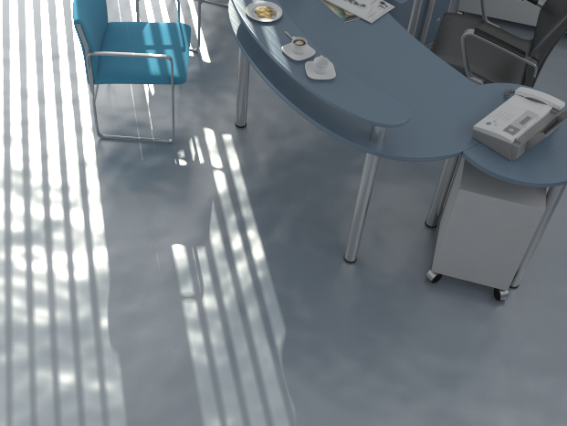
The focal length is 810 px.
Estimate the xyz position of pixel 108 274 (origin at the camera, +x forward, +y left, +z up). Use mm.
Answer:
(3615, 783, -275)

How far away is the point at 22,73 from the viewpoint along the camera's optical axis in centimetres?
452

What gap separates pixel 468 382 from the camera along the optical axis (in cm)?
338

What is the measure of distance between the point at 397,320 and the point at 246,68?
4.83ft

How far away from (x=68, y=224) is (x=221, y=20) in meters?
1.85

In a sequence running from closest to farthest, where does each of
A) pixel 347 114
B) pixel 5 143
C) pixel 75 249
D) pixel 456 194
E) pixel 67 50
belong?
pixel 347 114 < pixel 456 194 < pixel 75 249 < pixel 5 143 < pixel 67 50

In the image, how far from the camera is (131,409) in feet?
10.4

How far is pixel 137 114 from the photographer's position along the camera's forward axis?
14.3ft

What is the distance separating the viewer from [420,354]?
3460 millimetres

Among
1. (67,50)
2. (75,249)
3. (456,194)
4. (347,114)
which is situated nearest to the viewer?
(347,114)

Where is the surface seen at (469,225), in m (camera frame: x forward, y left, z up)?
(3.42, -0.79, -0.05)

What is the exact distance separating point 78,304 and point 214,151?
115 cm

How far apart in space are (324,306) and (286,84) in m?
0.99

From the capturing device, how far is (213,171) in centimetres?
412

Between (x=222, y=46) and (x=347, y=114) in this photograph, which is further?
(x=222, y=46)

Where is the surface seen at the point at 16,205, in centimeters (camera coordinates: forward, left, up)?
(385, 127, 4)

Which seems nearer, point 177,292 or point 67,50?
point 177,292

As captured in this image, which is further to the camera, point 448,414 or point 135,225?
point 135,225

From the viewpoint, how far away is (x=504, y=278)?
142 inches

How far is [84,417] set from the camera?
3.13 meters

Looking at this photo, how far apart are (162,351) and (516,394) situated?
1.48 meters

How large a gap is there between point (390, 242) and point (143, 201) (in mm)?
1208

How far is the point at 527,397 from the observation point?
336 cm
